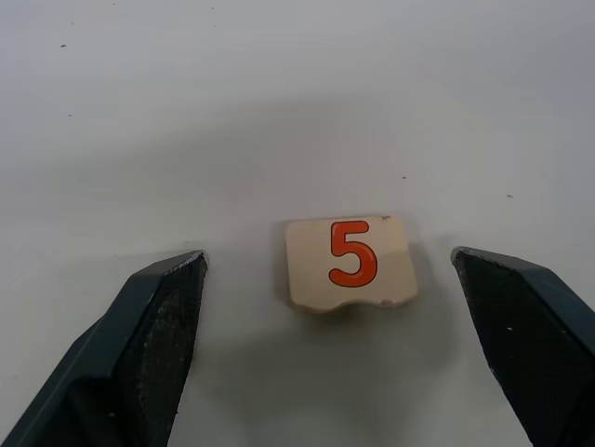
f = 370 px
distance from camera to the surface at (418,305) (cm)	11.2
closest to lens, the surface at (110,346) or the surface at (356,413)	surface at (110,346)
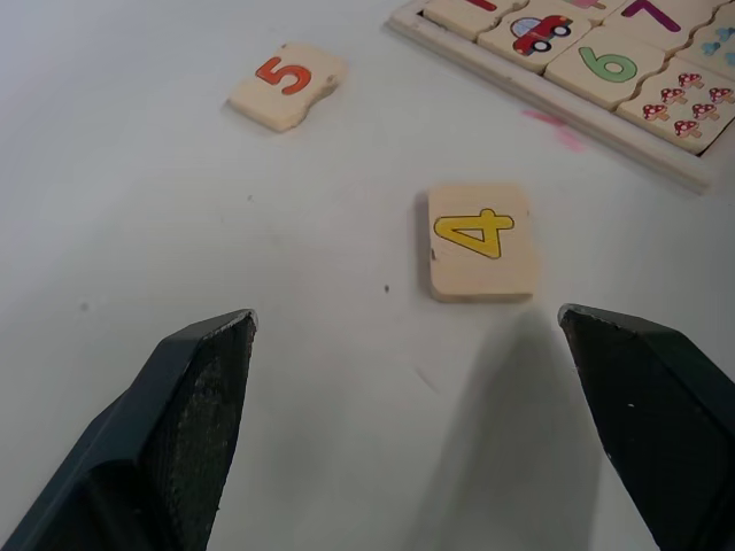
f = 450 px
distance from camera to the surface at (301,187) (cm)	14.5
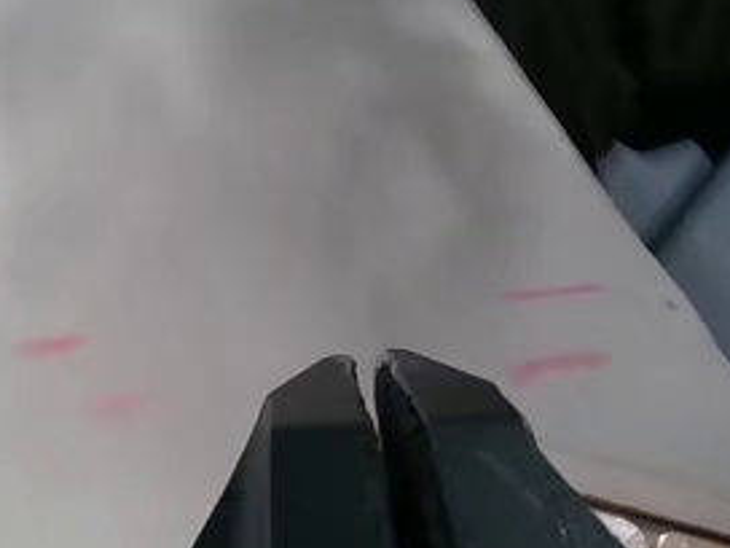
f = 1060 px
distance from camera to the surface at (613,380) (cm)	22.1
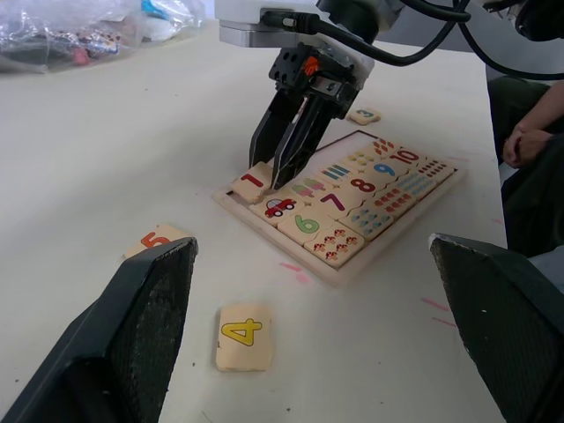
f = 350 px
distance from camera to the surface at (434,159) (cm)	34.6
